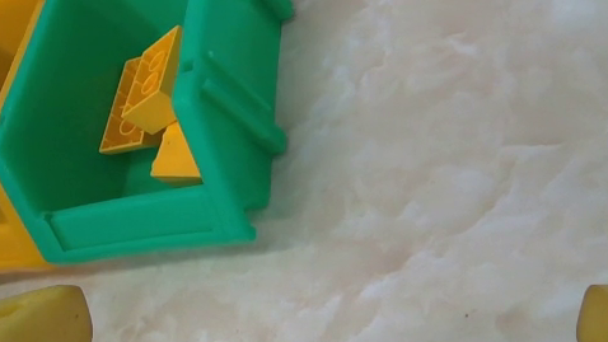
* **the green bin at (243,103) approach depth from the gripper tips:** 5.3 inches.
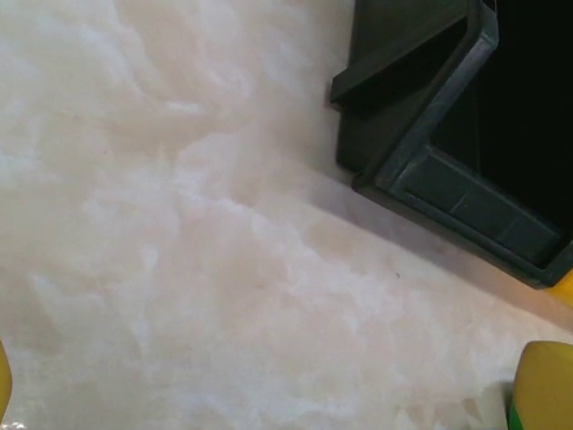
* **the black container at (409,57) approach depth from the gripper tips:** 4.7 inches.
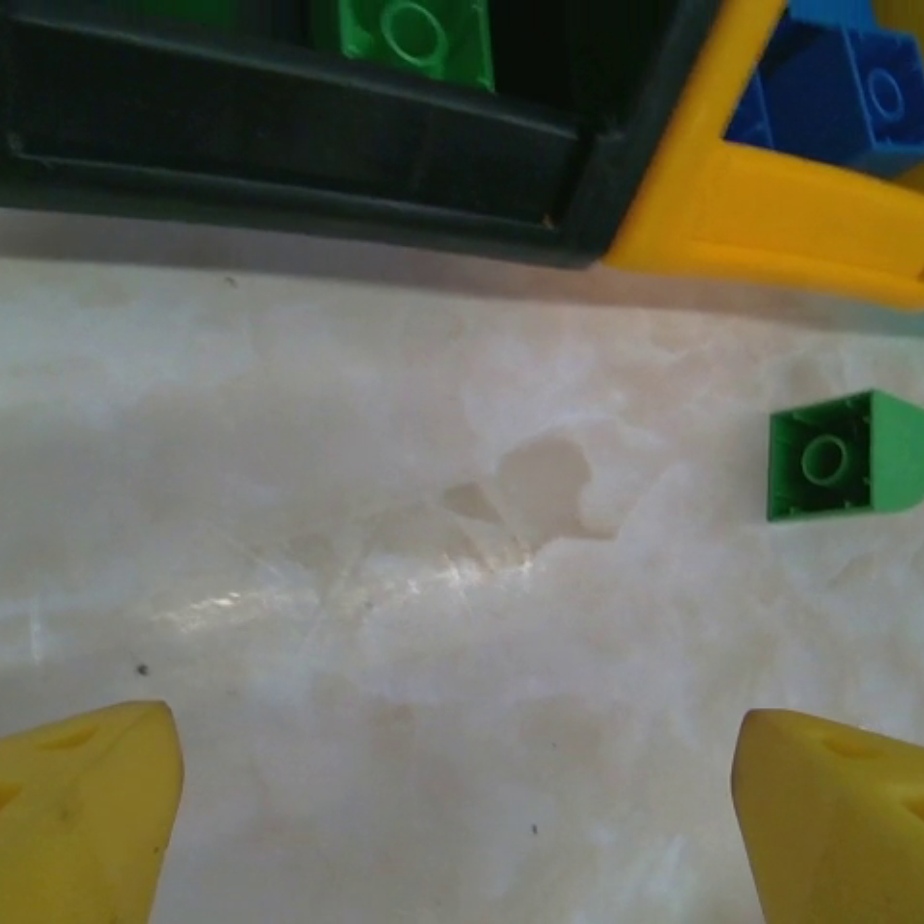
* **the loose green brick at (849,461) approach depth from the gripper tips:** 4.1 inches.
